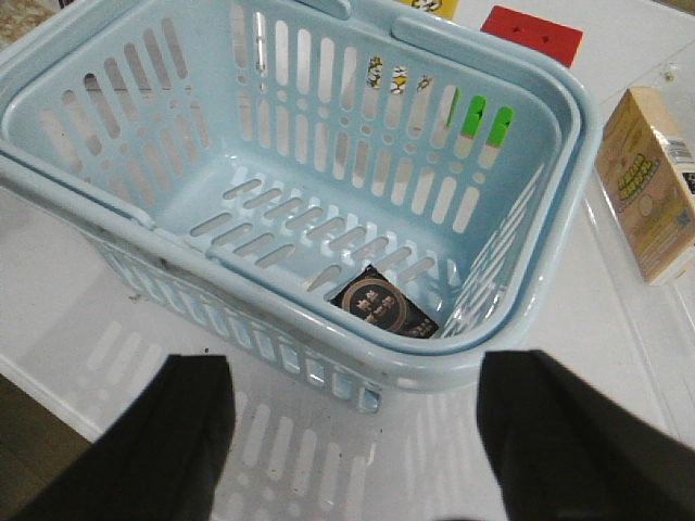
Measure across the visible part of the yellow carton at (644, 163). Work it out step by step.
Physical size ~ 15.7 cm
Opposite edges: (619, 102), (687, 264)
Size in pixels = sqrt((687 - 619)**2 + (264 - 102)**2) = 176 px
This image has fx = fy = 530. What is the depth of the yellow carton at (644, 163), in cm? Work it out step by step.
Depth = focal length * physical size / size in pixels = 530 * 15.7 / 176 = 47.3 cm
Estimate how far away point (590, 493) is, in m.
0.076
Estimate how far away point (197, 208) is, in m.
0.474
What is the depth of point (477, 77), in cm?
34.2
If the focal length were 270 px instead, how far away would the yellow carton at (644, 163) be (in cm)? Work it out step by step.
Depth = focal length * physical size / size in pixels = 270 * 15.7 / 176 = 24.1 cm
